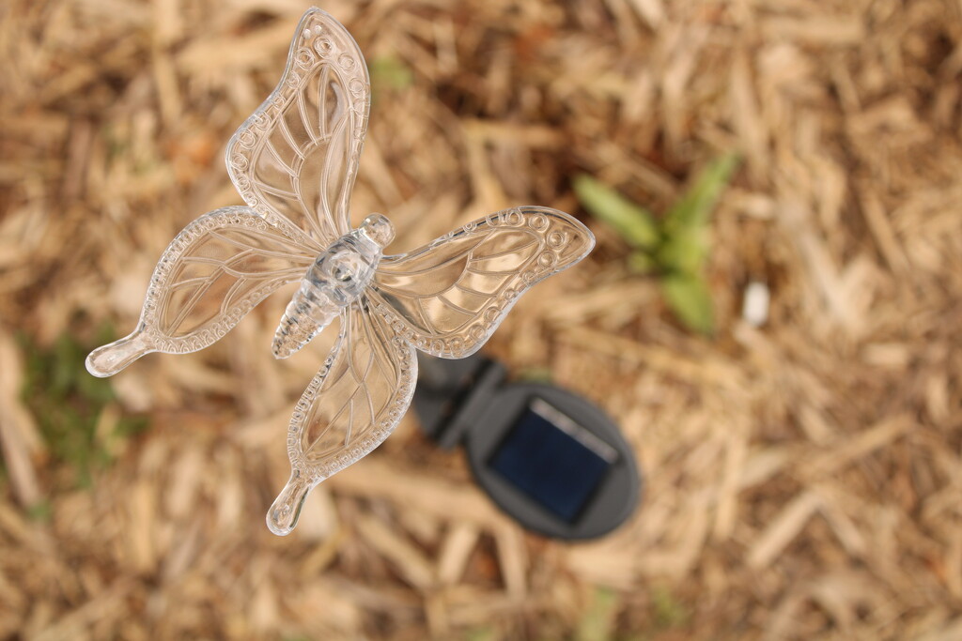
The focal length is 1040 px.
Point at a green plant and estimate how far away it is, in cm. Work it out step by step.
Position in the image: (669, 238)
Opposite edges: (586, 175), (713, 330)
Apparent size = sqrt((713 - 586)^2 + (330 - 175)^2) = 200 px
Physical size: about 7.2 cm
Distance from the camera = focal length * physical size / apparent size = 1040 * 7.2 / 200 = 37.4 cm
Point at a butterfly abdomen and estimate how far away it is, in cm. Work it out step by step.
Position in the image: (331, 285)
Opposite edges: (275, 357), (385, 218)
Apparent size = sqrt((385 - 275)^2 + (357 - 218)^2) = 177 px
Physical size: about 3.8 cm
Distance from the camera = focal length * physical size / apparent size = 1040 * 3.8 / 177 = 22.3 cm
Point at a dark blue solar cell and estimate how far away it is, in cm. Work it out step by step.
Position in the image: (549, 465)
Opposite edges: (506, 435), (591, 495)
Apparent size = sqrt((591 - 506)^2 + (495 - 435)^2) = 104 px
Physical size: about 3.4 cm
Distance from the camera = focal length * physical size / apparent size = 1040 * 3.4 / 104 = 34.0 cm
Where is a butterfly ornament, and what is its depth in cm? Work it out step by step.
Position in the image: (336, 267)
Opposite edges: (306, 12), (375, 447)
Apparent size = sqrt((375 - 306)^2 + (447 - 12)^2) = 440 px
Physical size: about 9.7 cm
Distance from the camera = focal length * physical size / apparent size = 1040 * 9.7 / 440 = 22.9 cm
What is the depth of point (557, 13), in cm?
38.4
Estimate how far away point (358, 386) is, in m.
0.231
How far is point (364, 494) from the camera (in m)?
0.378
